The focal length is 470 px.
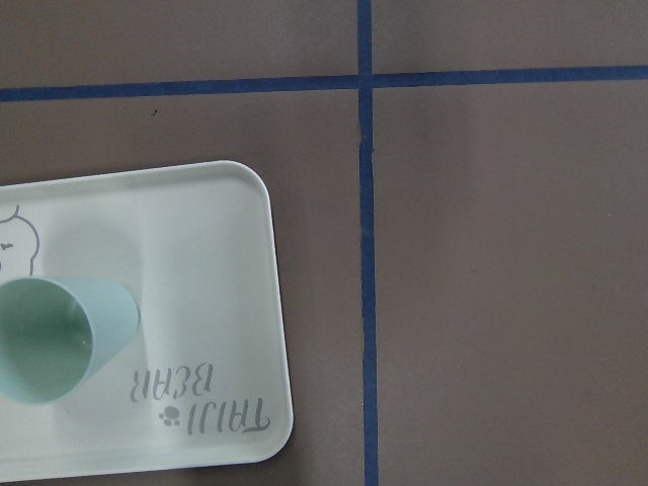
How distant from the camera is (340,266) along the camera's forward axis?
0.349 metres

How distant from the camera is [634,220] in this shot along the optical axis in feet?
1.120

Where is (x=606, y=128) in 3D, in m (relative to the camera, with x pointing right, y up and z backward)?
(0.206, 0.083, -0.341)

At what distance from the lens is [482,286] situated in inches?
13.64

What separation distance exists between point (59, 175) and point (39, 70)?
0.269 ft

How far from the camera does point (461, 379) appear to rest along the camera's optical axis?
0.348 meters

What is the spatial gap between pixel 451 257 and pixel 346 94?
0.143 metres

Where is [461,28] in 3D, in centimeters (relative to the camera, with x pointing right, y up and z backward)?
(10.0, 15.6, -34.3)

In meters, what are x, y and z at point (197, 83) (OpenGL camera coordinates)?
(-0.095, 0.119, -0.351)

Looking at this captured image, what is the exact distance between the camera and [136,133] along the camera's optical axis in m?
0.354

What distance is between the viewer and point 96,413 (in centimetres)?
35.8

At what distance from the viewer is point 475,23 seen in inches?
13.47

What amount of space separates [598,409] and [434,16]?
314 mm

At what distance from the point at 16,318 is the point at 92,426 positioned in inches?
4.28

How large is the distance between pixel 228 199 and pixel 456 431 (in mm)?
242

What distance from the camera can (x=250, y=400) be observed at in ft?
1.157

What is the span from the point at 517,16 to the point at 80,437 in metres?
0.456

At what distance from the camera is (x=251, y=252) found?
1.147 ft
